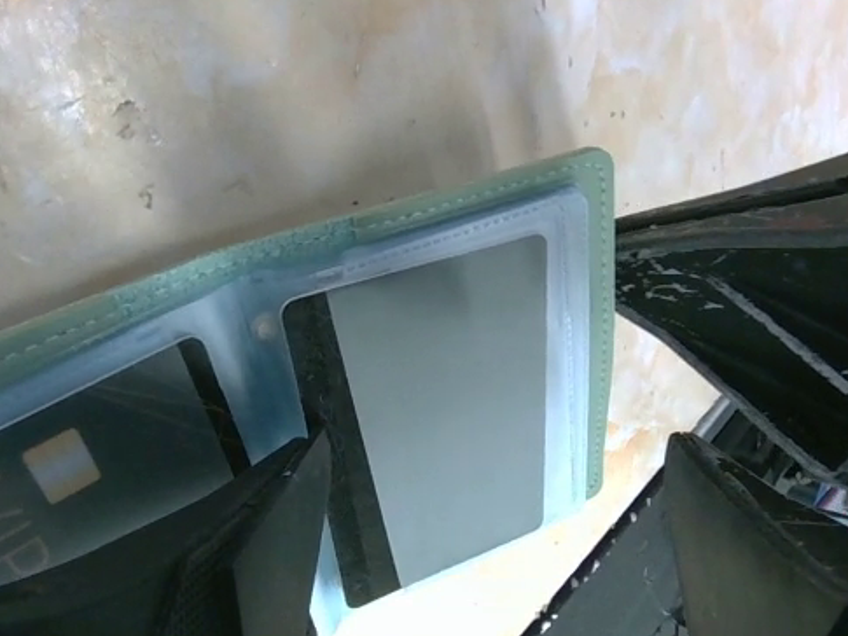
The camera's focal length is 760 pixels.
Q: lateral offset of the black VIP card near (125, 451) from the end effector's fingertips. Answer in centimetres. Roughly is fine.
That's 6 cm left.

